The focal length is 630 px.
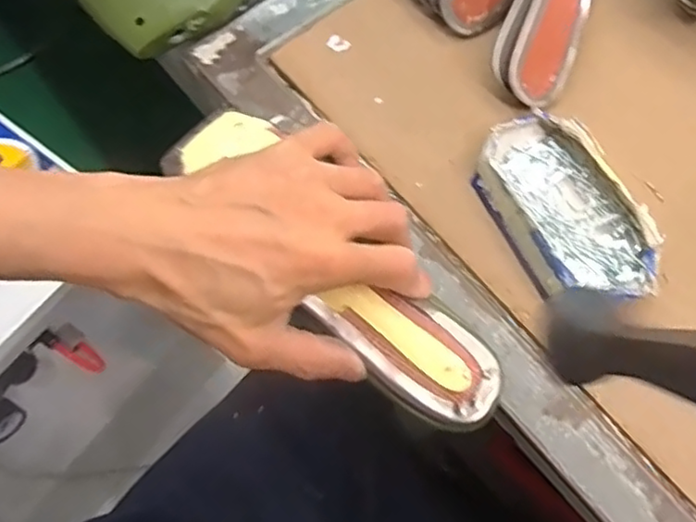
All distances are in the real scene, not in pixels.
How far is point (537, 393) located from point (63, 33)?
56.30 inches

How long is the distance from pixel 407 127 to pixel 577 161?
12.0 cm

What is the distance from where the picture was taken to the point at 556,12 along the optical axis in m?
0.41

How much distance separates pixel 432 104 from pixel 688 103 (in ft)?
0.61

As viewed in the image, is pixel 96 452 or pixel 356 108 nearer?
pixel 356 108

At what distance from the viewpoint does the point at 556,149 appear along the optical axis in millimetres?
410

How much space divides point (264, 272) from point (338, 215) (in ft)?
0.14

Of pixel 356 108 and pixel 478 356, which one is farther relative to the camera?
pixel 356 108

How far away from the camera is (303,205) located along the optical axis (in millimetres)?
291

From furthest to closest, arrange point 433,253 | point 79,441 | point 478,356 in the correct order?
point 79,441 > point 433,253 > point 478,356

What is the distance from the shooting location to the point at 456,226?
0.41 metres

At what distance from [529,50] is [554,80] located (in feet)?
0.10

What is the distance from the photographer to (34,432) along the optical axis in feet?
2.75

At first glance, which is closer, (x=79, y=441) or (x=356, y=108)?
(x=356, y=108)

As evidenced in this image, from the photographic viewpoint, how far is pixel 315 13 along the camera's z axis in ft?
1.57

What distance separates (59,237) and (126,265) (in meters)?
0.03

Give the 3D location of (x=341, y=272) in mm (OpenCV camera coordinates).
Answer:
(-2, 4, 291)

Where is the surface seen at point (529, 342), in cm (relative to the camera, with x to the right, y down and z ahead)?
(11.1, 4.9, 37.6)

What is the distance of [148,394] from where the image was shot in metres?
0.88

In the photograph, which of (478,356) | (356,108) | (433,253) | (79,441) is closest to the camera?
(478,356)

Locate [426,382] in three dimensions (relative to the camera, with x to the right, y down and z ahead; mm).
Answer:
(40, 59, 314)

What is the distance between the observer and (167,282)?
284 mm

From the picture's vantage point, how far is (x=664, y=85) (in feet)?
1.41
